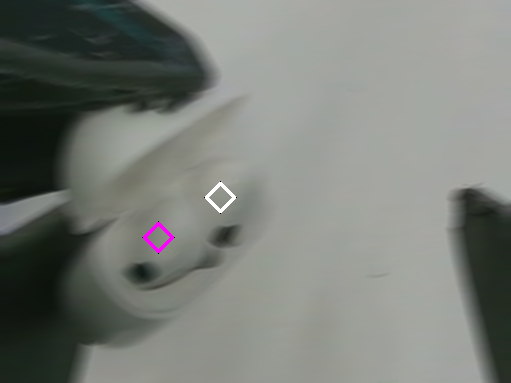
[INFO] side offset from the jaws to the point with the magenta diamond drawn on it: 0.8 inches left.
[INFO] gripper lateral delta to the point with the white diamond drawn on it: 0.4 inches left.
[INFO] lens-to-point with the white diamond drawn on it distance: 4.5 inches.
